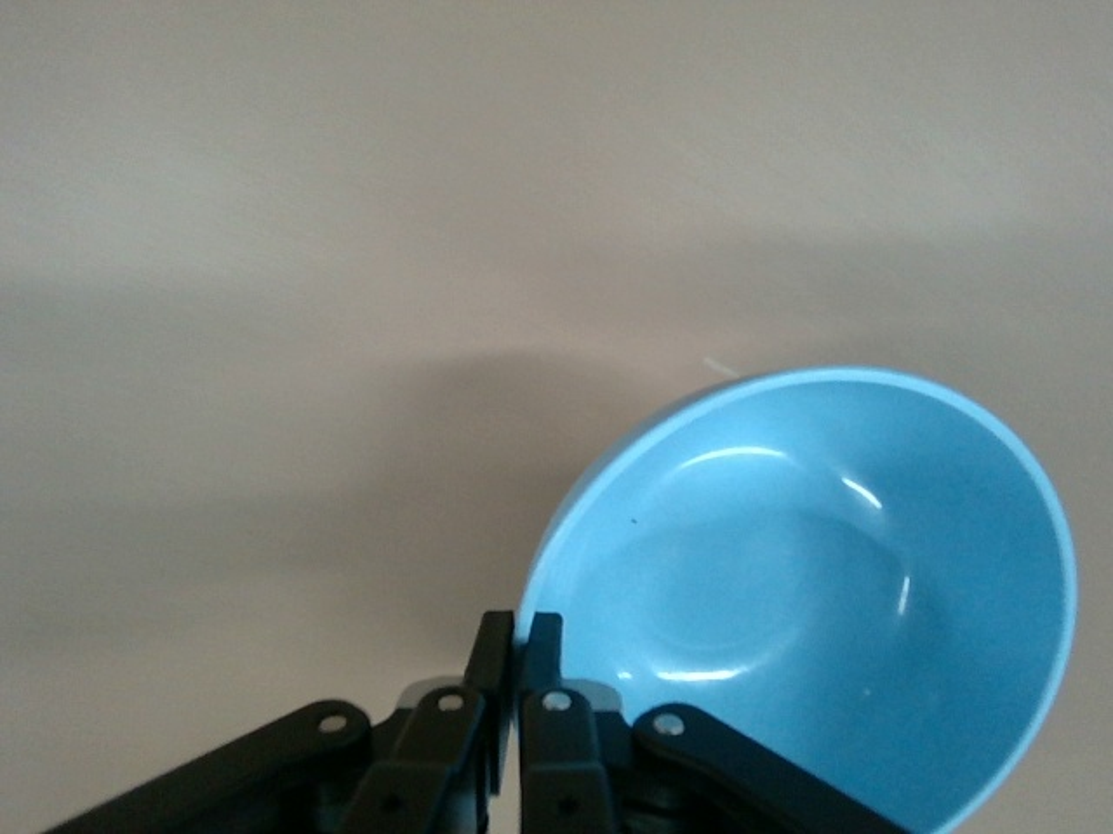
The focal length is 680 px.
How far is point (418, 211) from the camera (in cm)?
24.6
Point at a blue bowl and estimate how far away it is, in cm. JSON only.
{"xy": [821, 556], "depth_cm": 19.0}
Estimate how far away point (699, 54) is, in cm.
24.1
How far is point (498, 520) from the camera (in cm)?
27.8
